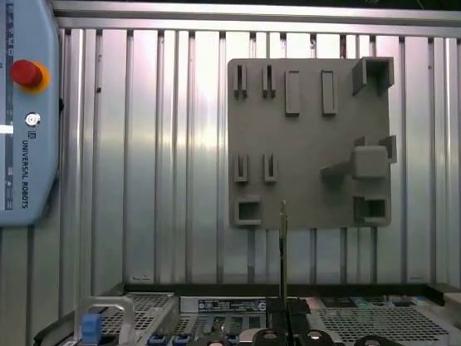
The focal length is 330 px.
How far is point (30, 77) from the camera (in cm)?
36.5
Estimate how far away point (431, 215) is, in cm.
42.9
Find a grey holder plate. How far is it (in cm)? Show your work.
Pixel: (312, 145)
Opposite edges: (310, 59), (313, 227)
Size in the image = sqrt((313 - 310)^2 + (227 - 59)^2) = 168 px
Physical size ≈ 21.5 cm
Depth = focal length * physical size / size in the image = 330 * 21.5 / 168 = 42.2 cm
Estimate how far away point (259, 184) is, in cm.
41.6
